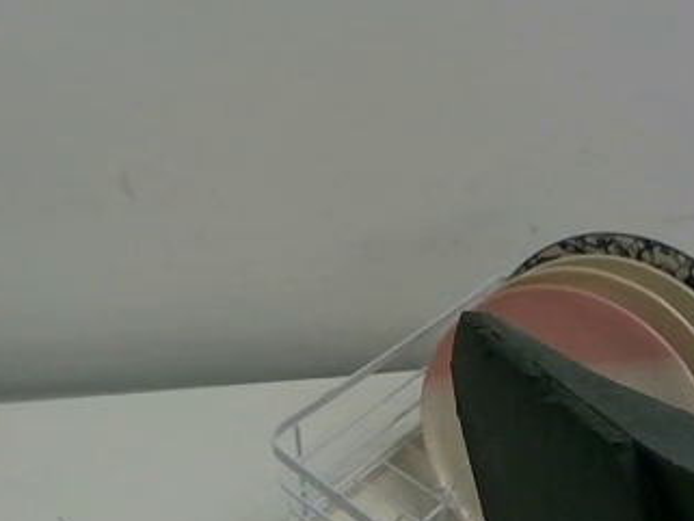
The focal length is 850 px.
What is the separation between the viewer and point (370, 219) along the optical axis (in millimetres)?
814

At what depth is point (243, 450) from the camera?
747 millimetres

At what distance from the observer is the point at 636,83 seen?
2.622 ft

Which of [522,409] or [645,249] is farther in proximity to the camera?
[645,249]

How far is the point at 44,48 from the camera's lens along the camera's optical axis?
665mm

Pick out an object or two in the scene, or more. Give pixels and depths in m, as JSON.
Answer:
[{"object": "rack", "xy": [370, 442], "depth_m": 0.767}]

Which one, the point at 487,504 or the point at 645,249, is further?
the point at 645,249

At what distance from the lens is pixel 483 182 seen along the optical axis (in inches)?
32.26

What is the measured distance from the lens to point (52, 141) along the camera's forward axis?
0.71 m

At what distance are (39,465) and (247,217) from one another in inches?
11.38

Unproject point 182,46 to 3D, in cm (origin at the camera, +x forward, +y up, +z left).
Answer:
(69.0, 17.9, 13.7)

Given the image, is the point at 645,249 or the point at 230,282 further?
the point at 230,282

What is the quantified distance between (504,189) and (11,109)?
45.8 centimetres

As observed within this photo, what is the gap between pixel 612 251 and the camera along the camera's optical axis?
64.6 cm

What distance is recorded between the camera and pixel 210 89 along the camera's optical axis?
2.343ft

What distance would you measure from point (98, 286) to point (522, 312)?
401 mm

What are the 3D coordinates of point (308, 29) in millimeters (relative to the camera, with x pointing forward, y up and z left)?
(706, 194, 34)

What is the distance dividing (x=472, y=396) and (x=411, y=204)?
0.68 metres
